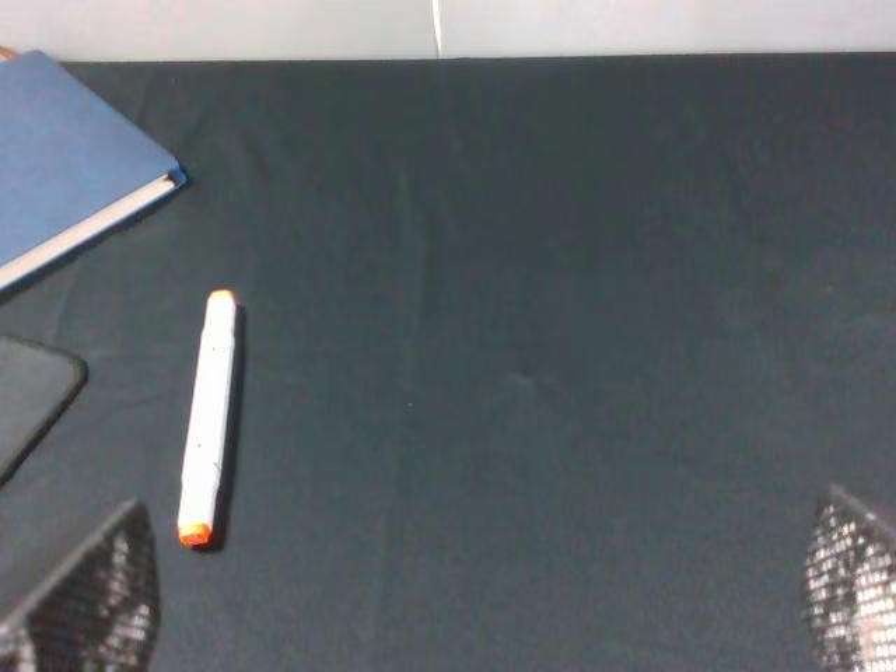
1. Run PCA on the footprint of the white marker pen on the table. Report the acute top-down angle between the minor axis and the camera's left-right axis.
~1 degree
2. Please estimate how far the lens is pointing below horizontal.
~49 degrees
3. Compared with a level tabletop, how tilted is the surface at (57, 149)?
~2 degrees
